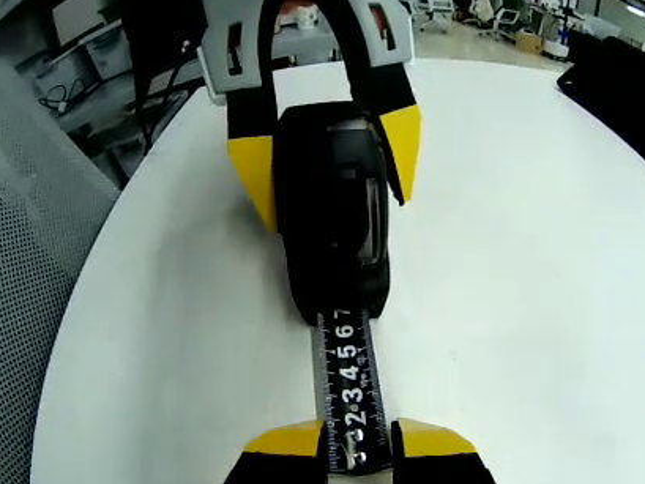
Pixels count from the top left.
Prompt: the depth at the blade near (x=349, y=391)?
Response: 12.3 cm or so.

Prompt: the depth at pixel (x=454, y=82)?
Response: 38.0 cm or so.

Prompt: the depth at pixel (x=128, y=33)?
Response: 85.9 cm or so.

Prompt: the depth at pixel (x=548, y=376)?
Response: 12.2 cm or so.

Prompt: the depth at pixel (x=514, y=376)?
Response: 12.6 cm or so.

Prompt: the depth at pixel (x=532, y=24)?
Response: 326.6 cm or so.

